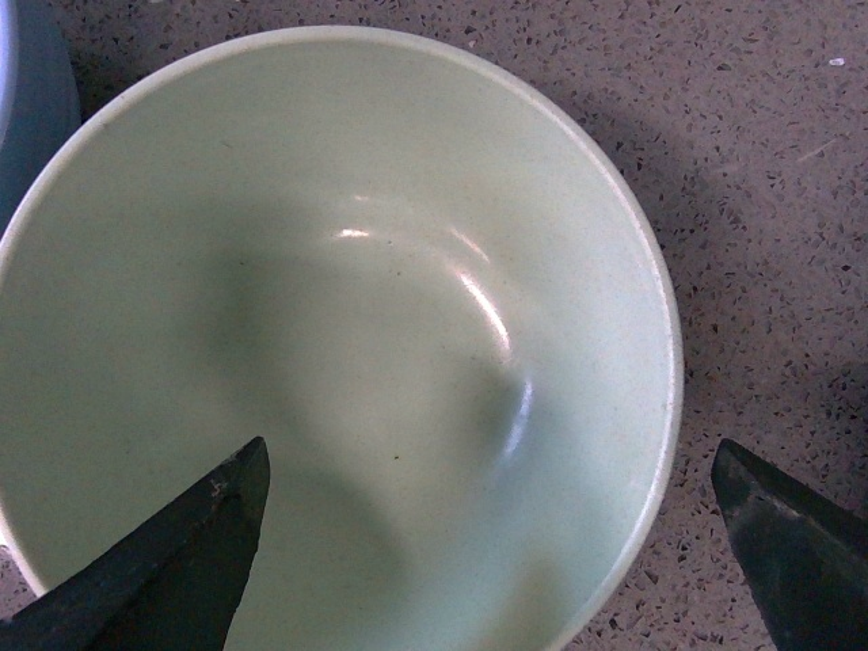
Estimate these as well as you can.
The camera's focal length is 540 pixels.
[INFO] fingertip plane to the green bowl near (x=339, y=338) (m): 0.058
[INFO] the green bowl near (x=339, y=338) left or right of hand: left
